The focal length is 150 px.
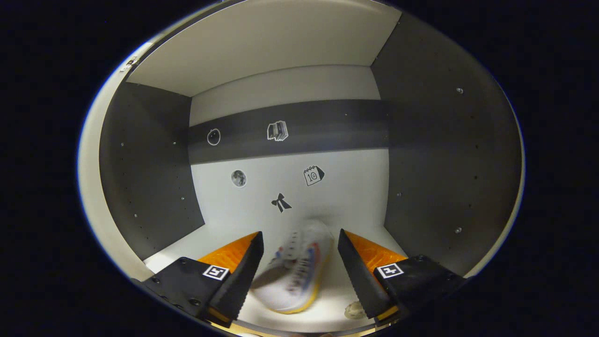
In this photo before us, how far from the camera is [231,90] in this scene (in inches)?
11.40

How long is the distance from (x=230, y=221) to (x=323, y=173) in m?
0.27

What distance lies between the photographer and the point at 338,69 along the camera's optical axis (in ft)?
0.82

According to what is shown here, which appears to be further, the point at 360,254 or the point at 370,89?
the point at 370,89

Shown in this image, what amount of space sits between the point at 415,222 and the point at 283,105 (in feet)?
1.14

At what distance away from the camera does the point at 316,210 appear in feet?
1.00

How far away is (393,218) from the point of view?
0.25 m

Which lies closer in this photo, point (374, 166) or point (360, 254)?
point (360, 254)

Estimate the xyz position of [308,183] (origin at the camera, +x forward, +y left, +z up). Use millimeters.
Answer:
(299, -17, -26)

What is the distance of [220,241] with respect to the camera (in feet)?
0.90

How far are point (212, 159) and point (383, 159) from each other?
38.9cm

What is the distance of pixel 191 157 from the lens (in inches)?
12.86

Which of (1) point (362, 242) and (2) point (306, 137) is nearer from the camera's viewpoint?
(1) point (362, 242)

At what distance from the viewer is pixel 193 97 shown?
30.6 centimetres

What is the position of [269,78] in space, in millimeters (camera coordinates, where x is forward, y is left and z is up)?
(275, 70, 246)

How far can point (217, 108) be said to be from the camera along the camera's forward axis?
0.984 feet

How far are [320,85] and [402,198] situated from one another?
0.30 m

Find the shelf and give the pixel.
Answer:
(187, 243)
